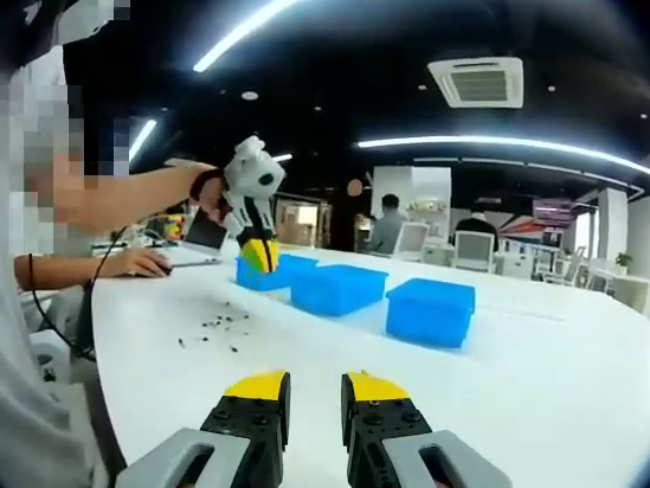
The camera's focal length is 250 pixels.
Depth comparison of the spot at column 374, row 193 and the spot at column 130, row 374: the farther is the spot at column 374, row 193.
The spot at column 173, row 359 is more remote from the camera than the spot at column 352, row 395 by 0.11 meters.
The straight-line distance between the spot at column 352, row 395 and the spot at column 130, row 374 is 0.20 meters.
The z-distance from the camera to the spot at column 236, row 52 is 1.96 meters.
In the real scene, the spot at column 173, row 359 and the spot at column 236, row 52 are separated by 2.91 meters, point to point.
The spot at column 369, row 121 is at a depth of 3.39 meters.
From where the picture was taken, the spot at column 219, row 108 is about 3.14 meters away.
